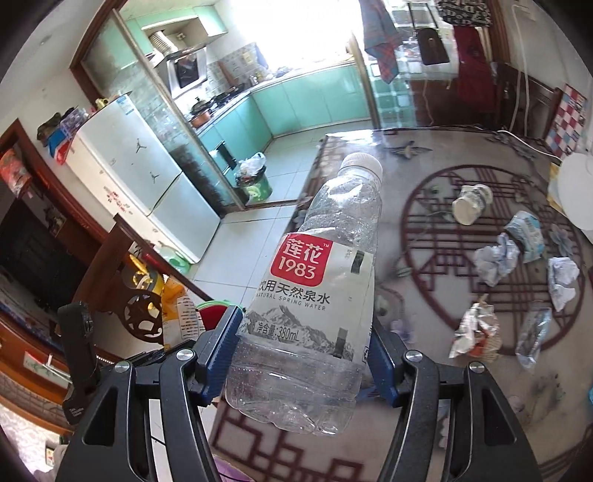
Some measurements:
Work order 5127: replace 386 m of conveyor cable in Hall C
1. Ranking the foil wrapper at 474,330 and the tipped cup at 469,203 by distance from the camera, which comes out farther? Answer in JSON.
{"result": "tipped cup"}
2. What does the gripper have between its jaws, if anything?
A clear plastic water bottle
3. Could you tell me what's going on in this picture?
A gripper is at work over a patterned table scattered with crumpled wrappers and other litter, with a kitchen with green cabinets in the background.
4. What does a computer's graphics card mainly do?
It processes and produces the images shown on the screen.
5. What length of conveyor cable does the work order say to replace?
386 m
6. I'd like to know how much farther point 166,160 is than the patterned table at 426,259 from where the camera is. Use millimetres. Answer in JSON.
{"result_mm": 1107}
